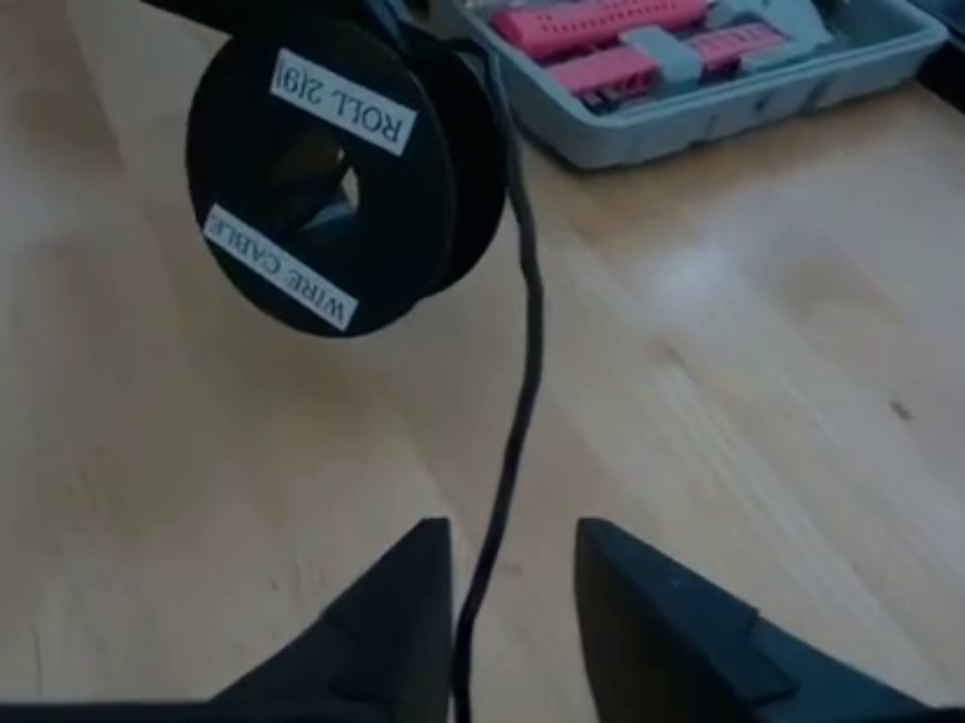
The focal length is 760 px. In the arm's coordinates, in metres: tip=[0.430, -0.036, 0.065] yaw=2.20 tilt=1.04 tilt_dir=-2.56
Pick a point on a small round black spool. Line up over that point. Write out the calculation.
Small round black spool: pixel (268, 159)
Spot straight below the gripper: (468, 698)
Gap right in the image ≈ -0.050 m
Gap up in the image ≈ 0.093 m
Image right, in the arm's axes = (cos(yaw), sin(yaw)) = (cos(2.20), sin(2.20)) = (-0.589, 0.808)
Image up, in the arm's axes = (-sin(yaw), cos(yaw)) = (-0.808, -0.589)
Move = gap right × image right + gap up × image up = -0.050 × (-0.589, 0.808) + 0.093 × (-0.808, -0.589) = (-0.046, -0.095) m
New position = tip + move = (0.430, -0.036) + (-0.046, -0.095) = (0.384, -0.131) m
Length of the move = √((-0.046)² + (-0.095)²) = 0.106 m
Lined up before moving (within 0.02 m)? 0.106 ≥ 0.02, so no
